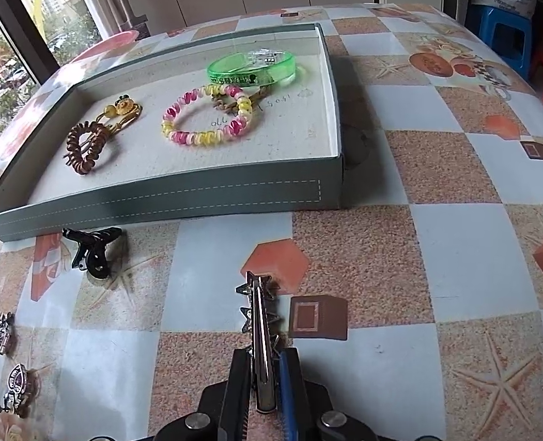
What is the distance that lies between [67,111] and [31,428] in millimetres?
331

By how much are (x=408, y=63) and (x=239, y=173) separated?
0.744 ft

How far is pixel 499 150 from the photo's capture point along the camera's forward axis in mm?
177

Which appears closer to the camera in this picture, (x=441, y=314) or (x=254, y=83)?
(x=441, y=314)

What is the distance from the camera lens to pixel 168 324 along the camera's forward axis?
5.57 inches

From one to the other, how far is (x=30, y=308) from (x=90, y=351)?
0.07 meters

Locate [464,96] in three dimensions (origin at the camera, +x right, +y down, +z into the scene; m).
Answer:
(0.160, -0.113, 0.219)

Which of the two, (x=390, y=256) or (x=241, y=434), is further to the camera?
(x=390, y=256)

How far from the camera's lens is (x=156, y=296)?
0.499ft

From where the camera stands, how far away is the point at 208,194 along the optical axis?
0.529 feet

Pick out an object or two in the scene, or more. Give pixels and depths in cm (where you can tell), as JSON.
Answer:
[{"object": "shallow grey-green cardboard tray", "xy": [177, 204], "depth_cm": 16.9}, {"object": "checkered tablecloth", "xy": [451, 258], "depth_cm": 13.8}, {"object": "pink-and-yellow beaded bracelet", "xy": [208, 121]}]

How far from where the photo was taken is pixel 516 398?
9.0 centimetres

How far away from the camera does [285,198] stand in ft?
0.53

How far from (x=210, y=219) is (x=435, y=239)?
12.1 cm

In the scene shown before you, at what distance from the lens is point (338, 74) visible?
258mm

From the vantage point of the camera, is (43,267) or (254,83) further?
(254,83)

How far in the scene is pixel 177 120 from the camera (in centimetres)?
24.2

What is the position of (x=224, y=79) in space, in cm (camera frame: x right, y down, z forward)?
(-3.6, -11.5, 23.6)
